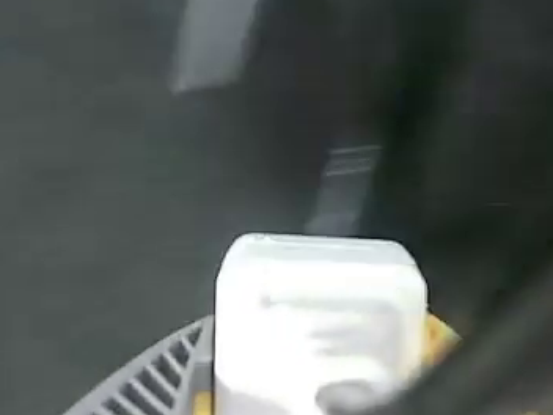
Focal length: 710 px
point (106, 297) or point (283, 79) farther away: Point (106, 297)
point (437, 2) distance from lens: 14.5 centimetres
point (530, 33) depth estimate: 14.3 centimetres
